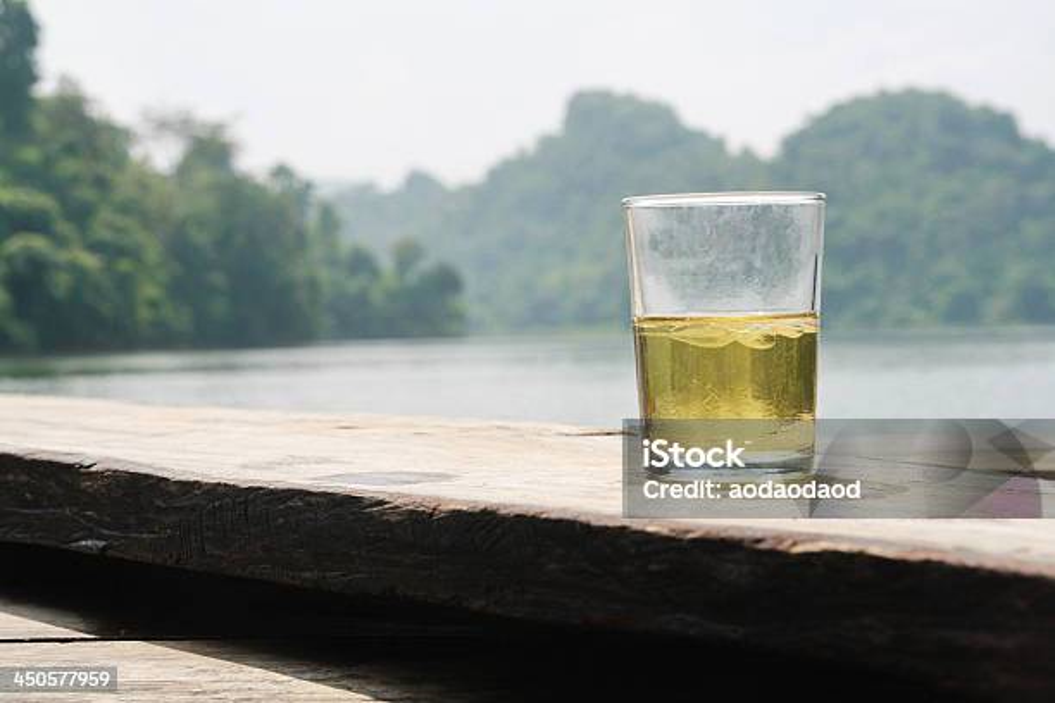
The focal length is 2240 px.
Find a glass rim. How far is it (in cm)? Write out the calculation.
Location: (724, 199)
Edges: (623, 200), (826, 197)
Size in pixels = √((826 - 623)² + (200 - 197)²) = 203 px
Physical size ≈ 7.2 cm
Depth = focal length · physical size / size in pixels = 2240 · 7.2 / 203 = 79.4 cm
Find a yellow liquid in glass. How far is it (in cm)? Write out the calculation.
Location: (733, 374)
Edges: (636, 354), (816, 391)
Size in pixels = √((816 - 636)² + (391 - 354)²) = 184 px
Physical size ≈ 6.5 cm
Depth = focal length · physical size / size in pixels = 2240 · 6.5 / 184 = 79.1 cm
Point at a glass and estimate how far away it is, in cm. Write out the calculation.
Location: (730, 314)
Edges: (705, 193), (757, 466)
Size in pixels = √((757 - 705)² + (466 - 193)²) = 278 px
Physical size ≈ 9.9 cm
Depth = focal length · physical size / size in pixels = 2240 · 9.9 / 278 = 79.8 cm
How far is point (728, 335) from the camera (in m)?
0.794
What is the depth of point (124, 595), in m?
0.978
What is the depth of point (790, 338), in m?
0.797
